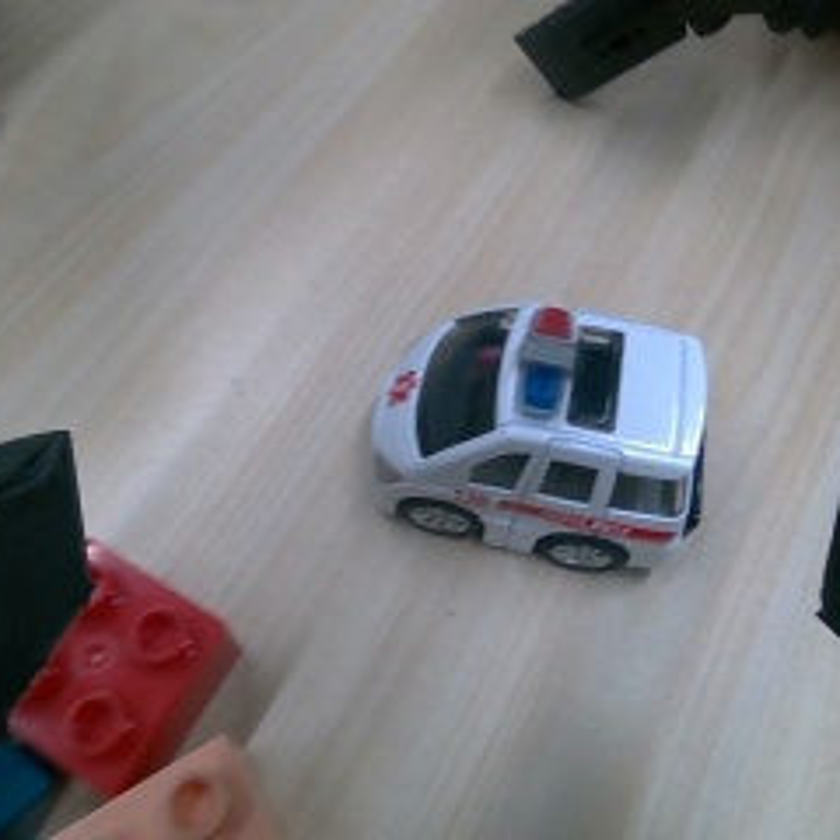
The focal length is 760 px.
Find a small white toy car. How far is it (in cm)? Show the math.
Pixel: (544, 435)
Edge pixels: (377, 409), (702, 459)
Span in pixels = √((702 - 377)² + (459 - 409)²) = 329 px
Physical span ≈ 6.0 cm
Distance = focal length × physical span / span in pixels = 760 × 6.0 / 329 = 13.9 cm
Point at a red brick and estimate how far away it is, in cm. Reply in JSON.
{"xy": [134, 670], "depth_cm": 12.6}
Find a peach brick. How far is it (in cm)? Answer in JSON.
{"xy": [187, 806], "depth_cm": 11.5}
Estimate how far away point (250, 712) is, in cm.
14.1
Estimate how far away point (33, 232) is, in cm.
19.7
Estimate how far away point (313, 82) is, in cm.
22.7
